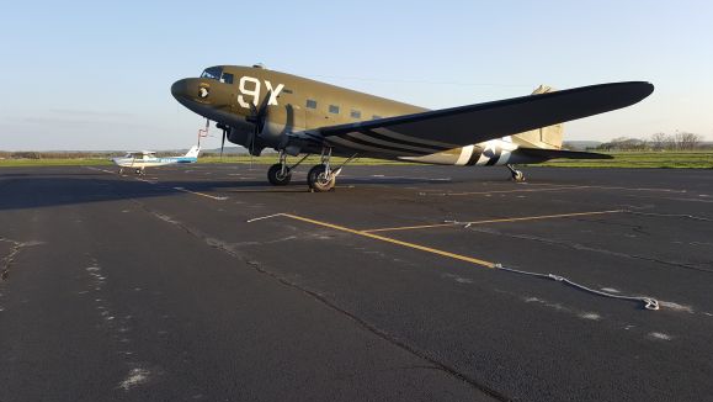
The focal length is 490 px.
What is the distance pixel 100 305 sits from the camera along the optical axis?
17.2 ft

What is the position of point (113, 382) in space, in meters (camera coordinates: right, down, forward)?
(-1.69, 1.27, 3.44)

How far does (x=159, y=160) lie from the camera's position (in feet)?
144

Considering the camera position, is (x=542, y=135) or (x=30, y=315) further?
(x=542, y=135)

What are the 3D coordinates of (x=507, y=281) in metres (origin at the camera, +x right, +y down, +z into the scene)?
(1.85, 0.99, 6.05)

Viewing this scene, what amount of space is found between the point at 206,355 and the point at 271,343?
527mm

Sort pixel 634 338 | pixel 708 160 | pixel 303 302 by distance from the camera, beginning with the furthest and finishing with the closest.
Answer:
pixel 708 160 → pixel 303 302 → pixel 634 338

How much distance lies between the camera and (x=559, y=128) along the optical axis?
83.1 ft

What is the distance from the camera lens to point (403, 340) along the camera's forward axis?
4143 millimetres

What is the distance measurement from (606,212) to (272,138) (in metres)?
11.0

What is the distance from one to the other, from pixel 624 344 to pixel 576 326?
18.9 inches

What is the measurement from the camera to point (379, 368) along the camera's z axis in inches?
143

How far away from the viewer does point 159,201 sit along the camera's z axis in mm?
16476

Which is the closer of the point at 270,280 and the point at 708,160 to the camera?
the point at 270,280

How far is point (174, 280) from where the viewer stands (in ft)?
20.4

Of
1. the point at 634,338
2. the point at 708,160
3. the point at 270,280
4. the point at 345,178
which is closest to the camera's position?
the point at 634,338

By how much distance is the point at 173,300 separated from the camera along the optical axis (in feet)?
17.6

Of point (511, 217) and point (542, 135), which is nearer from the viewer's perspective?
point (511, 217)

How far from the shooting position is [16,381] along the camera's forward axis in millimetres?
3454

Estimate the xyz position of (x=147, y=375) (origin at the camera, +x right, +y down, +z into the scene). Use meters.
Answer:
(-1.51, 1.26, 3.56)

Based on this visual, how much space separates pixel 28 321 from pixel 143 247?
3819mm

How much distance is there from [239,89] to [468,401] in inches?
635

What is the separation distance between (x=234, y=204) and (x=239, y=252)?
25.0 ft
